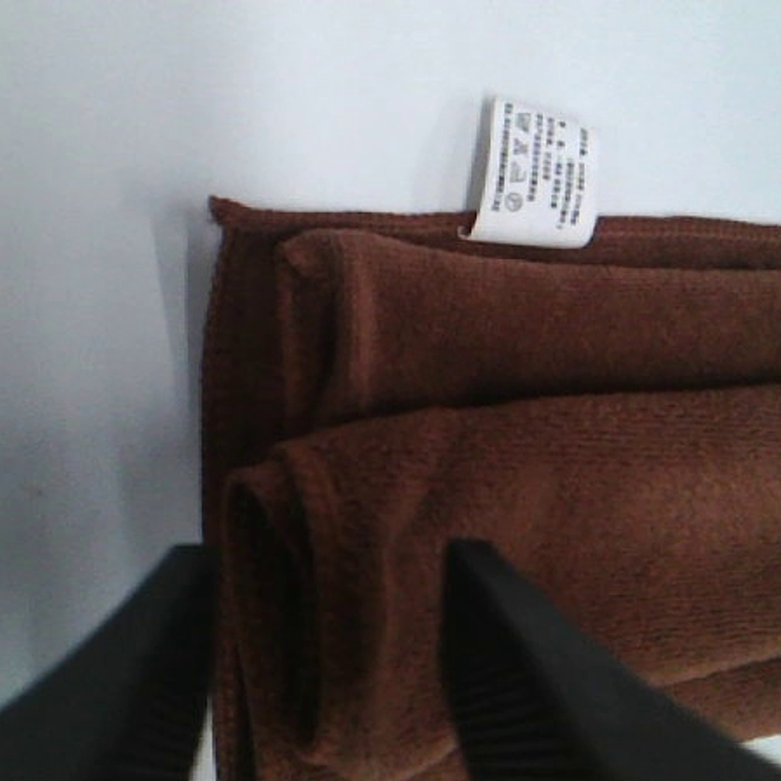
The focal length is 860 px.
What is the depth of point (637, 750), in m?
0.071
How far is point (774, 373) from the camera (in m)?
0.194
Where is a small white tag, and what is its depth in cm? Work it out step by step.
Pixel: (536, 195)
Edge pixels: (529, 244), (553, 114)
Apparent size = √((553 − 529)² + (244 − 114)²) = 132 px
Real size ≈ 2.9 cm
Depth = focal length × real size ÷ apparent size = 860 × 2.9 ÷ 132 = 18.9 cm
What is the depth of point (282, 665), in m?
0.133
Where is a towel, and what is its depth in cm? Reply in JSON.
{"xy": [672, 461], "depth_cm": 15.9}
